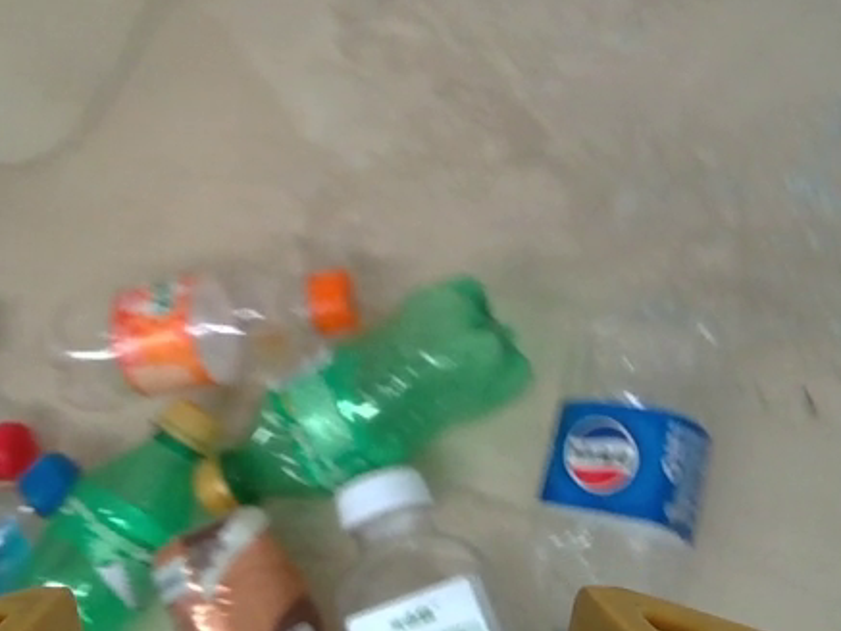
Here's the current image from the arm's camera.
Q: With the green bottle at x=441, y=364 fixed, is moving the gripper to the right what it would take to align them?
A: yes
Q: gripper needs to line up with the brown-label bottle at x=249, y=622 — move left or right?
A: left
Q: Does the gripper overshoot the green bottle at x=441, y=364 with its fingertips when it advances 9 centimetres in its pointing direction?
A: no
Q: Down or up in the picture: which way must the green bottle at x=441, y=364 go to end up at the brown-label bottle at x=249, y=622?
A: down
